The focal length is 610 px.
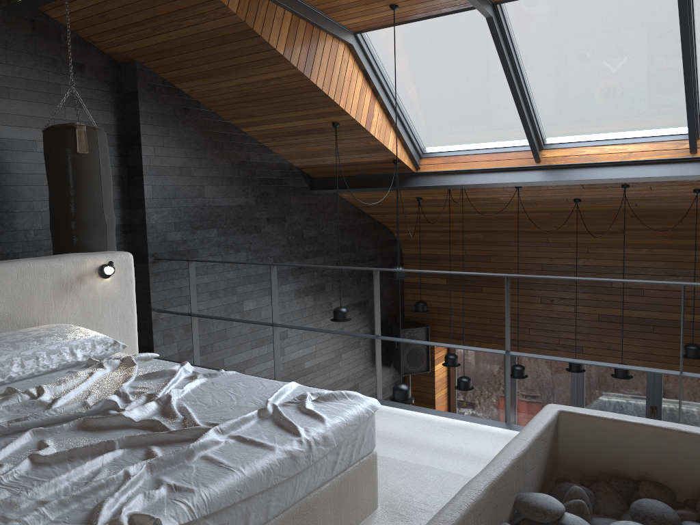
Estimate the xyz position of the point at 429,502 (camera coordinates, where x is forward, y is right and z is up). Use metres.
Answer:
(2.34, 0.31, -0.93)

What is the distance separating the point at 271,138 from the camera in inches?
250

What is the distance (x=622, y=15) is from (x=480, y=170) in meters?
1.99

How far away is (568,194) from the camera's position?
20.9 ft

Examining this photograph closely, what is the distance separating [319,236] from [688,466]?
572 cm

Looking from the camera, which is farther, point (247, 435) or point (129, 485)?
point (247, 435)

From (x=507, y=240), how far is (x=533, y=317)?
1103 millimetres

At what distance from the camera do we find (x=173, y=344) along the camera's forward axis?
563 cm

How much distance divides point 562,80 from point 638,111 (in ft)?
2.30

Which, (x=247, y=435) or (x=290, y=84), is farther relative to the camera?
(x=290, y=84)

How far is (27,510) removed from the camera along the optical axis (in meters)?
1.52

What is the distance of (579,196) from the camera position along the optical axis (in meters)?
6.37

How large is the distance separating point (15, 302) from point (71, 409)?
1.13 m

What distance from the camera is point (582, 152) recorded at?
563 cm

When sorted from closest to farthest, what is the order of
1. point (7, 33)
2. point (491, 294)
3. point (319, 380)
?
point (7, 33) < point (319, 380) < point (491, 294)

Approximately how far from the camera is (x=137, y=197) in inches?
211

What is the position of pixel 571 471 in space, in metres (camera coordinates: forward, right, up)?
(2.25, 0.82, -0.78)

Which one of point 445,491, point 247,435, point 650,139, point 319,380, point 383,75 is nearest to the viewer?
point 247,435

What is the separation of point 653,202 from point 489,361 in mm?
3777

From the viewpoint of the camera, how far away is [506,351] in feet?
12.1

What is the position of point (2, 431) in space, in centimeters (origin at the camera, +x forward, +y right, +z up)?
(201, -115, -56)

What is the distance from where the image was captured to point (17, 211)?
15.1 feet

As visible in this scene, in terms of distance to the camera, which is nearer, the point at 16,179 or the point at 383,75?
the point at 16,179
